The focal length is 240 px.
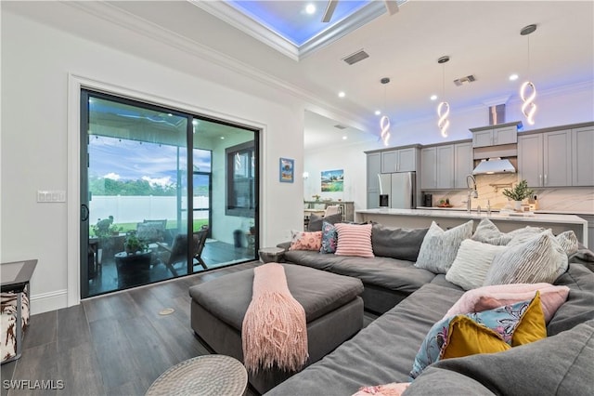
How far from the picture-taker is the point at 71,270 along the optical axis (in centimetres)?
255

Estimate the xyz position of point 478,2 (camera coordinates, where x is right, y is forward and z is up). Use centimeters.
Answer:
(199, 267, 214)

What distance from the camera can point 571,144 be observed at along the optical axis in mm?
4430

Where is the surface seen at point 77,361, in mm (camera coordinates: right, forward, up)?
(-1517, 1685, -1126)

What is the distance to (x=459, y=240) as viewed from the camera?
2324mm

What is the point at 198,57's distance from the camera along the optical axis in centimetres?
347

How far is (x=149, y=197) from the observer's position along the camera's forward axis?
128 inches

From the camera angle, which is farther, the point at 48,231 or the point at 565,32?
the point at 565,32

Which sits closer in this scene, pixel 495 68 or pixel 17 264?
pixel 17 264

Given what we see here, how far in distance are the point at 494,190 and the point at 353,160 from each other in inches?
159

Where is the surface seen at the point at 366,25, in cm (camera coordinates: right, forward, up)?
(86, 303, 214)

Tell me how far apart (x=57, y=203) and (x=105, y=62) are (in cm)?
163

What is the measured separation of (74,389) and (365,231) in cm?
287

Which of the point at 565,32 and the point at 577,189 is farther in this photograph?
the point at 577,189

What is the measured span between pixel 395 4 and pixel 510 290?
197 cm

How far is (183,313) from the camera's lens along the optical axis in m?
2.37

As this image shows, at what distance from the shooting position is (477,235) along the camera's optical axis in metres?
2.27

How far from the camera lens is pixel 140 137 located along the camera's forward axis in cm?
318

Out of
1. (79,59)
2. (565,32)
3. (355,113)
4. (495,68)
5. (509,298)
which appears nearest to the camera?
(509,298)

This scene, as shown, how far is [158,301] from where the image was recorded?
2.65m

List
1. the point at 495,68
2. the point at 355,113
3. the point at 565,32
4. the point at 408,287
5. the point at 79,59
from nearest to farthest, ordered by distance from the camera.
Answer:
the point at 408,287, the point at 79,59, the point at 565,32, the point at 495,68, the point at 355,113

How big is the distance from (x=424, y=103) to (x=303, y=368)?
5.93m

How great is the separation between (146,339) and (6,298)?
1.03 m
